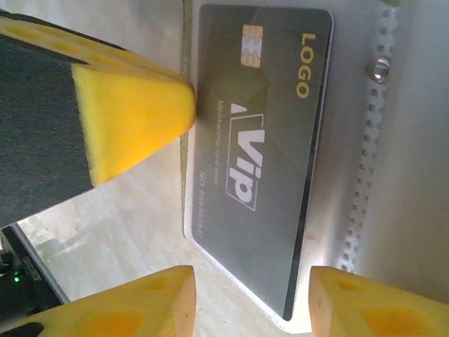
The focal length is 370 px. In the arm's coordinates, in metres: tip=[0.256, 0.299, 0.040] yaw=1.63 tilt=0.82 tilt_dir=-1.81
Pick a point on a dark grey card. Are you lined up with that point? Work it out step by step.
Dark grey card: at (260, 148)
Where the gripper would land, going straight down: (294, 260)
Gap right in the image ≈ -0.013 m
Gap up in the image ≈ 0.030 m
Image right, in the arm's axes = (cos(yaw), sin(yaw)) = (cos(1.63), sin(1.63)) = (-0.059, 0.998)
Image up, in the arm's axes = (-sin(yaw), cos(yaw)) = (-0.998, -0.059)
Move = gap right × image right + gap up × image up = -0.013 × (-0.059, 0.998) + 0.030 × (-0.998, -0.059) = (-0.029, -0.015) m
Goal = tip + move = (0.256, 0.299) + (-0.029, -0.015) = (0.227, 0.284) m
Length of the move = √((-0.029)² + (-0.015)²) = 0.033 m
Lined up (within 0.02 m)? 0.033 ≥ 0.02, so no
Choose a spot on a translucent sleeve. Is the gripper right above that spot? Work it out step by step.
Translucent sleeve: at (364, 129)
Where the gripper would land, going straight down: (294, 260)
Gap right in the image ≈ 0.014 m
Gap up in the image ≈ 0.037 m
Image right, in the arm's axes = (cos(yaw), sin(yaw)) = (cos(1.63), sin(1.63)) = (-0.059, 0.998)
Image up, in the arm's axes = (-sin(yaw), cos(yaw)) = (-0.998, -0.059)
Move = gap right × image right + gap up × image up = 0.014 × (-0.059, 0.998) + 0.037 × (-0.998, -0.059) = (-0.038, 0.012) m
Goal = tip + move = (0.256, 0.299) + (-0.038, 0.012) = (0.218, 0.311) m
Length of the move = √((-0.038)² + 0.012²) = 0.040 m
Lined up (within 0.02 m)? 0.040 ≥ 0.02, so no
